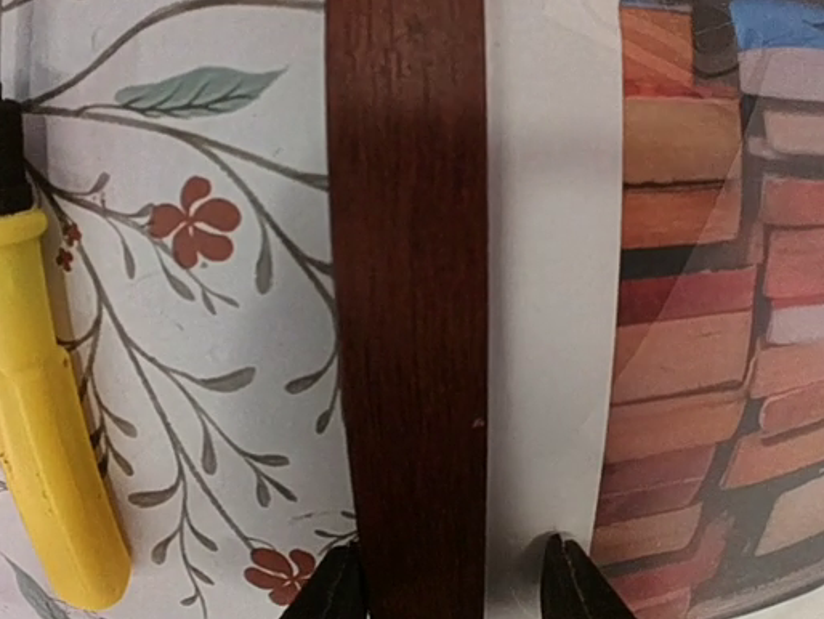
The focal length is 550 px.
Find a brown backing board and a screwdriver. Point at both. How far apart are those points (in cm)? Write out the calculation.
Brown backing board: at (404, 50), depth ~ 6.6 cm
Screwdriver: at (28, 388), depth ~ 7.1 cm
Difference in the image plane ~ 7.9 cm
Depth difference = 7.1 - 6.6 = 0.5 cm
Straight-line distance = sqrt(difference in the image plane**2 + depth difference**2) = sqrt(7.9**2 + 0.5**2) = 7.9 cm
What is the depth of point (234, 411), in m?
0.091
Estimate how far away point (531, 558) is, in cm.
9.3
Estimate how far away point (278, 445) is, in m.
0.093
